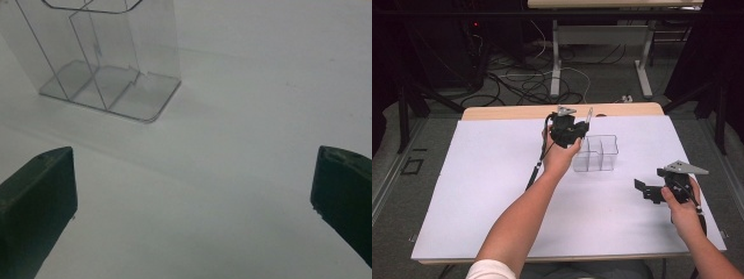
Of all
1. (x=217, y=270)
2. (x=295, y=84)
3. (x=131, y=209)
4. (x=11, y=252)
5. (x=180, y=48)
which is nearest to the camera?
(x=11, y=252)

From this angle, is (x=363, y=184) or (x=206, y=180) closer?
(x=363, y=184)

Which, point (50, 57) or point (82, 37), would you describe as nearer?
point (82, 37)

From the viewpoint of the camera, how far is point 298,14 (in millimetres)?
303

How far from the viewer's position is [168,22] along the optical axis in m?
0.199

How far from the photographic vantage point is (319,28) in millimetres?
282

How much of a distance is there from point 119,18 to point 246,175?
120 mm

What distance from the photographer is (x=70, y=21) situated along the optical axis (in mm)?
166

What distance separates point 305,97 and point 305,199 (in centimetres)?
9.0

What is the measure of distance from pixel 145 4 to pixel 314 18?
210 millimetres

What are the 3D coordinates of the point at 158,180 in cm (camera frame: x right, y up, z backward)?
(-1.8, -2.7, -18.0)

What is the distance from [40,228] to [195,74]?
0.204 meters

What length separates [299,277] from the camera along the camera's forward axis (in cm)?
13.7

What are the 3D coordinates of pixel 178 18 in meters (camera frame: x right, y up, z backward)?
(-0.009, 0.142, -0.325)

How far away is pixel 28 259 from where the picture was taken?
6.5 cm

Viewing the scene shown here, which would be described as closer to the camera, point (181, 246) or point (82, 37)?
point (181, 246)

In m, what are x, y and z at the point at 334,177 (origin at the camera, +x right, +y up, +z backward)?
(0.044, -0.011, -0.085)

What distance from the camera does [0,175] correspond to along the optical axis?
19.2 cm

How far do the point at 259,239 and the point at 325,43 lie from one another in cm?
20.2

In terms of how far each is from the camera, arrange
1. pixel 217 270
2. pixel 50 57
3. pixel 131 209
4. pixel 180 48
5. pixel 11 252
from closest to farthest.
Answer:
pixel 11 252 < pixel 217 270 < pixel 131 209 < pixel 50 57 < pixel 180 48

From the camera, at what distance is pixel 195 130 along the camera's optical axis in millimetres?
206

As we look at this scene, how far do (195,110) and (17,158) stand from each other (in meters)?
0.142

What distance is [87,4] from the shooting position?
0.699ft
